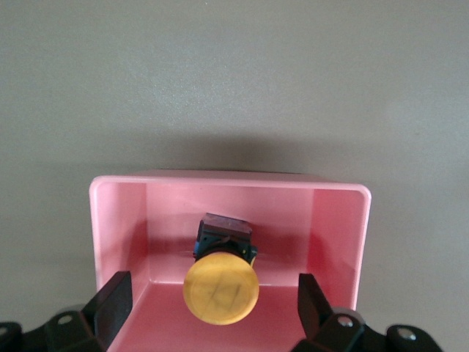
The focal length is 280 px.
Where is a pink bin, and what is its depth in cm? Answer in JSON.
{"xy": [308, 221], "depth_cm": 22.0}
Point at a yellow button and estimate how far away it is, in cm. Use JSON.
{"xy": [220, 284], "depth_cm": 14.2}
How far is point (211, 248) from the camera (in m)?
0.17
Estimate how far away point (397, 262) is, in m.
0.23
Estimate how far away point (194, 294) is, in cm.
14.2
